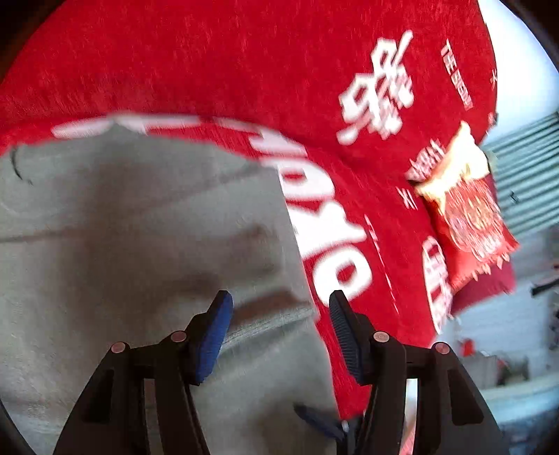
Does the spot at <152, 88> or the spot at <263, 158> sit farther from the camera? Tell me briefly. The spot at <263, 158> is deeper.
From where this photo was taken, how far away is the spot at <391, 100> (mm)? Tell me briefly. The spot at <391, 100> sits about 267 mm away.
Find the distance between the spot at <336, 172> and the camera. (Unit: mm) Tell me briefly. Approximately 379 mm.
